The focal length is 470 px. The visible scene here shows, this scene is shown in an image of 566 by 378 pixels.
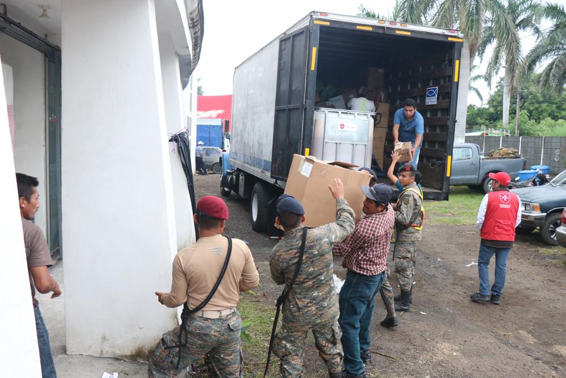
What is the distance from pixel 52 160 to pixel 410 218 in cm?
447

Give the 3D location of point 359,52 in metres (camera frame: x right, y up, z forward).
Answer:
(1.46, 2.61, 9.09)

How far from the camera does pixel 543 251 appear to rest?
28.9 ft

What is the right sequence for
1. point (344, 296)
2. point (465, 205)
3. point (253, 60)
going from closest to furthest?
point (344, 296) < point (253, 60) < point (465, 205)

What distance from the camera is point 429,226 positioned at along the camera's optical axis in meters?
10.7

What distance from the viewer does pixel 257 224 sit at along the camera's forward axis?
9.28 metres

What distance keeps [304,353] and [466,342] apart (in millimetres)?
1905

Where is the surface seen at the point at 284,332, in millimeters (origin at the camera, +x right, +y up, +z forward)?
(10, -1036, 3422)

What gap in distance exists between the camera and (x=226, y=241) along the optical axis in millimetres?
2896

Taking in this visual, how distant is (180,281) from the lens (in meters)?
2.82

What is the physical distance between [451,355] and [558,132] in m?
29.2

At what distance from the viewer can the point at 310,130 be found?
22.0 feet

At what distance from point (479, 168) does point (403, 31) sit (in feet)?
33.3

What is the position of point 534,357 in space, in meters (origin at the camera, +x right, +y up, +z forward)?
(2.40, -1.61, 4.54)

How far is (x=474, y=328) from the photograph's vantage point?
5.17 m

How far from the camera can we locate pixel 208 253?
2820 mm

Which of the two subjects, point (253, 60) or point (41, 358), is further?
point (253, 60)

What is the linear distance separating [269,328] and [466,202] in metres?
11.2

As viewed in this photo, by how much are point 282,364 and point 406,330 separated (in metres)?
2.04

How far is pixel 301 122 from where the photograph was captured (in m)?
6.74

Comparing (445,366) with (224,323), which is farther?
(445,366)

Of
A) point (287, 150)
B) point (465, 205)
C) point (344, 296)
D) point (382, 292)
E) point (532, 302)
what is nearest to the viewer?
point (344, 296)
